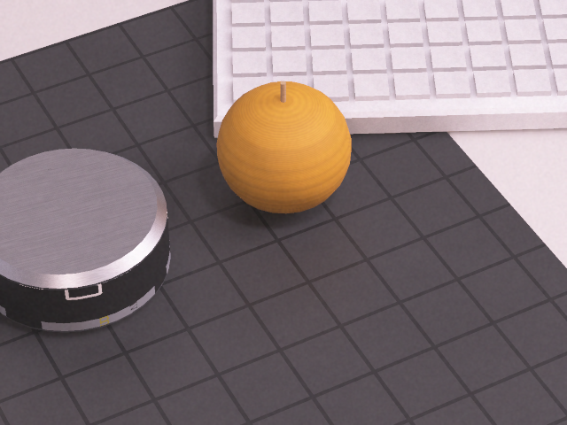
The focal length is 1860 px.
1. Say the depth of the can at (x=80, y=240). Give it in centimetres. A rough figure will do. Don't use digits.
seventy-eight centimetres
2. Say the depth of the point at (x=122, y=313). Give it in centimetres. A rough figure will do. Don't use digits.
seventy-nine centimetres
3. Say the depth of the point at (x=143, y=153). Give it in centimetres. A rough figure will do. Don't use digits.
eighty-seven centimetres
4. Say the depth of the point at (x=252, y=69). Give it in centimetres. A rough figure will do. Don't use digits.
eighty-nine centimetres
5. Say the depth of the point at (x=484, y=127). Give it in centimetres. A rough figure will do. Don't use digits.
eighty-seven centimetres
6. Say the depth of the point at (x=96, y=247). Give it in centimetres. A rough figure will do. Don't use digits.
seventy-eight centimetres
7. What distance separates the point at (x=451, y=355) from the camera, in centimetres? A rough figure will do. Don't use digits.
seventy-eight centimetres
